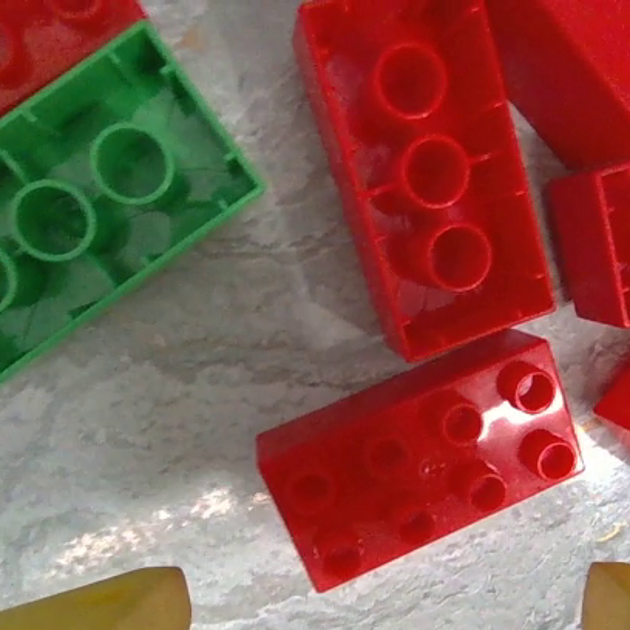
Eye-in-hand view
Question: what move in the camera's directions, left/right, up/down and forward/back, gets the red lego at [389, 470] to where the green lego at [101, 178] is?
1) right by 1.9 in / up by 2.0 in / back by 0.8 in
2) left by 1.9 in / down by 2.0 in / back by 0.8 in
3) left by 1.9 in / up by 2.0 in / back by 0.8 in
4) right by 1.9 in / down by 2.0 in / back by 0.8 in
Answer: 3

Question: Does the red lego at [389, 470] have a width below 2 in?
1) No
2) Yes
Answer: 2

